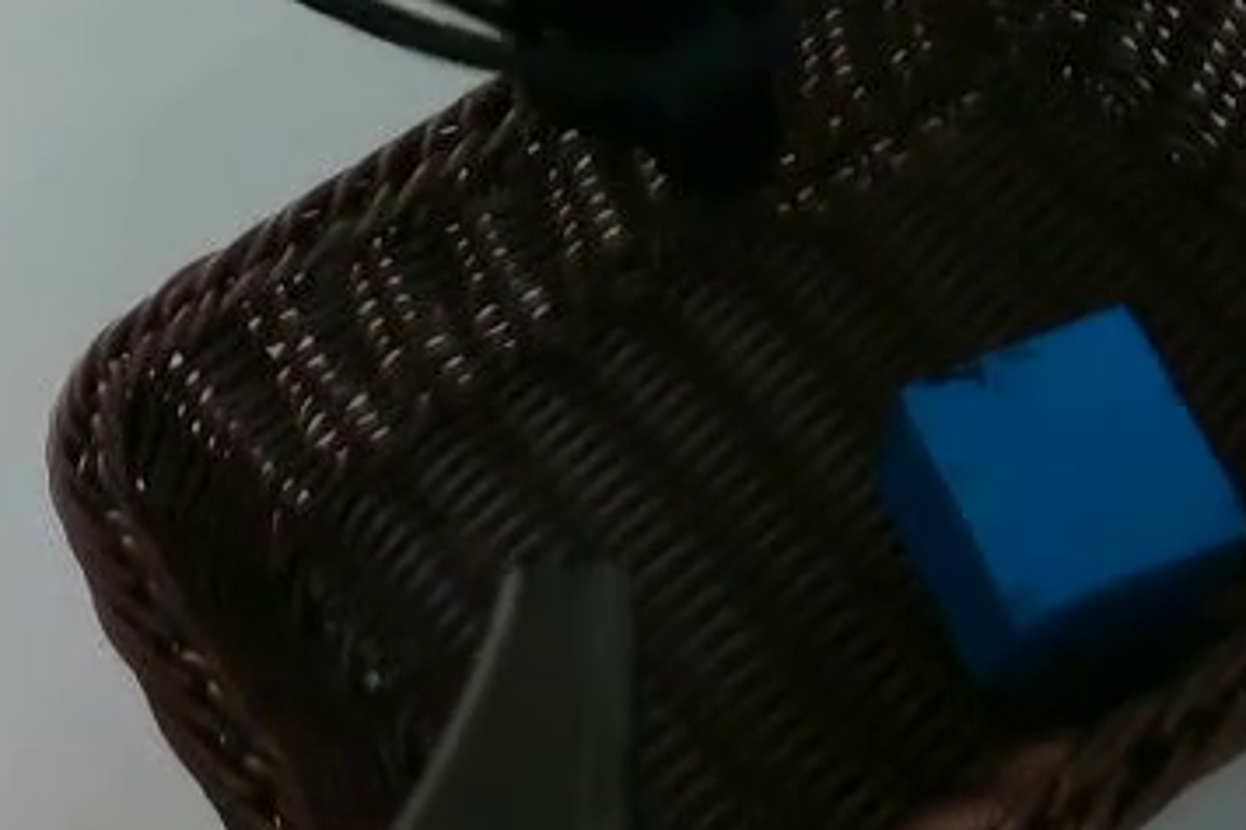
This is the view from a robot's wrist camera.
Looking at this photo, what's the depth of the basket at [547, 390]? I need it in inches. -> 19.1 in.
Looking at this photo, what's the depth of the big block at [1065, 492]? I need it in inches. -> 16.0 in.
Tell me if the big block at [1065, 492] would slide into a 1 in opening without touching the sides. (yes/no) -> No.
